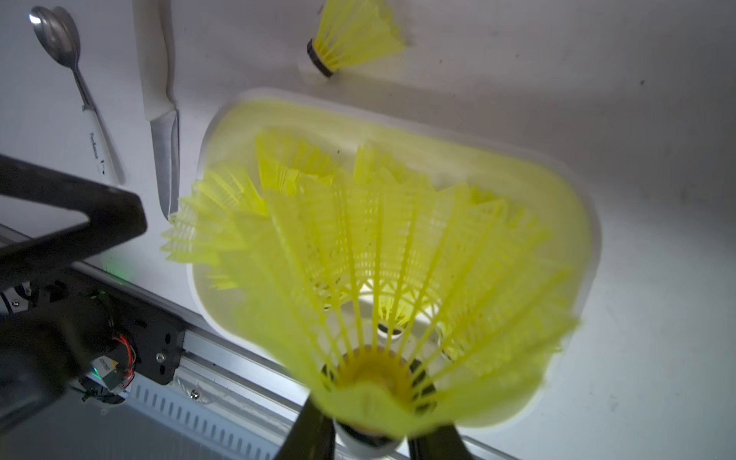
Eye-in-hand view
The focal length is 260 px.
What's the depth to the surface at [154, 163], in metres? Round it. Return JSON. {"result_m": 0.26}
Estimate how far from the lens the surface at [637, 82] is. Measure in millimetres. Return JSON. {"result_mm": 176}
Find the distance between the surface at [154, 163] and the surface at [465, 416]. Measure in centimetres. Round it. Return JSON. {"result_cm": 32}
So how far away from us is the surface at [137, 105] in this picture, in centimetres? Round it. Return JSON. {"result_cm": 25}
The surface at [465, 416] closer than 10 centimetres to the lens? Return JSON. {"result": true}
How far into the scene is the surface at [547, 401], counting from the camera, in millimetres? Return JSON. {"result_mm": 212}
